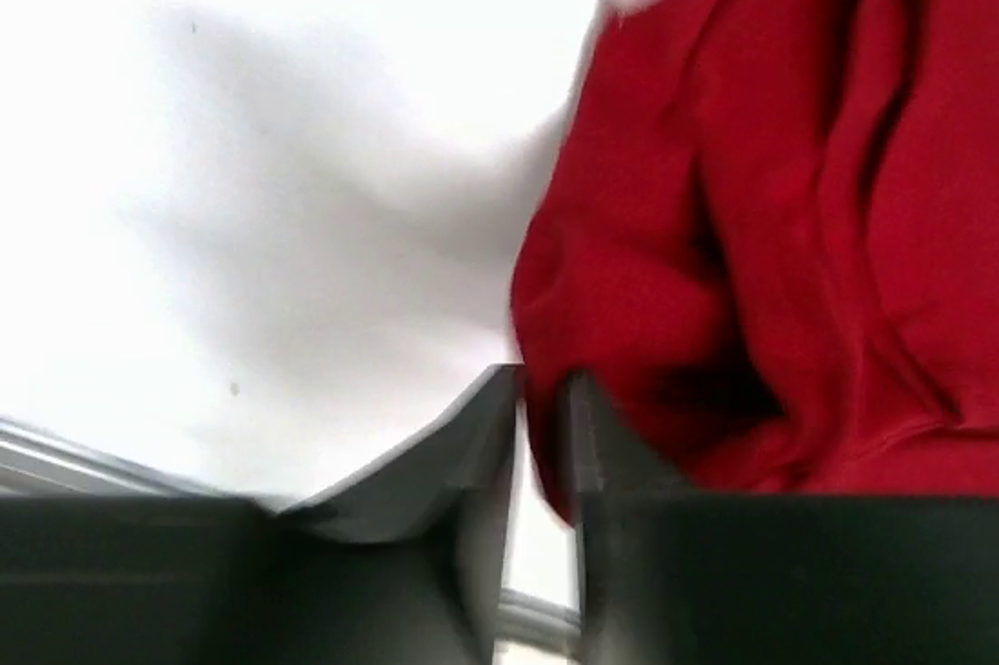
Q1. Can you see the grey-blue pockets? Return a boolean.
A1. false

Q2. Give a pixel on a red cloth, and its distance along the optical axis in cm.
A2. (872, 188), 19 centimetres

